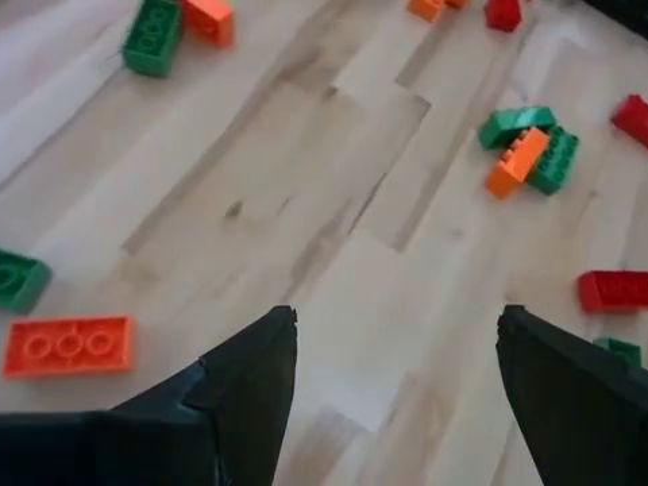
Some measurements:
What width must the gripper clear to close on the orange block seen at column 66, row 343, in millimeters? Close to 34mm.
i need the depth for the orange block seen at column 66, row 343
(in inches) Its depth is about 10.1in.
